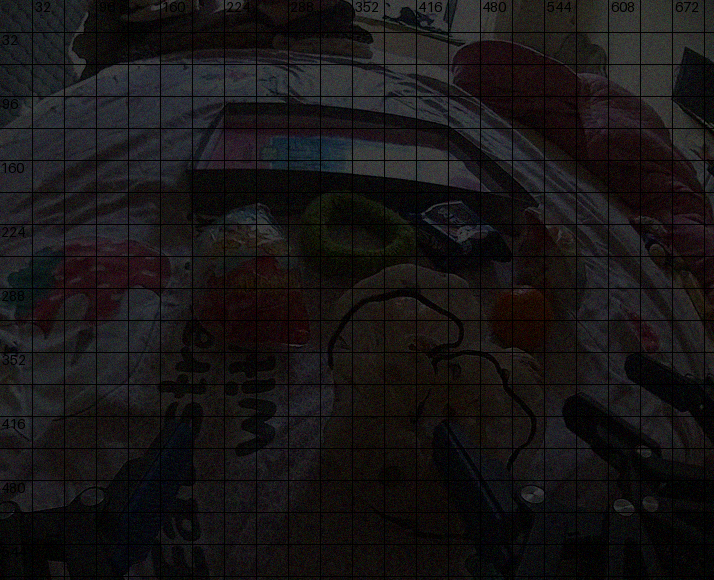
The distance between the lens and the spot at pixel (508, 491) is 0.071 meters.
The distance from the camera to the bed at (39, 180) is 0.234 meters.
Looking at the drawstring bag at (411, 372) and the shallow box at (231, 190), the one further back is the shallow box.
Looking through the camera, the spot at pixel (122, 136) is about 0.322 meters away.
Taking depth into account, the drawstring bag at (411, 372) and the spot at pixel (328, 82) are 0.685 meters apart.
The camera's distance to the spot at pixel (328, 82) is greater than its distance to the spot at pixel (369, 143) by 0.231 meters.
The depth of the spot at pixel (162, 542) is 0.090 meters.
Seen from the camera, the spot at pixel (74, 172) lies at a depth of 0.245 meters.
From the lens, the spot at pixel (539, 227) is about 0.223 meters away.
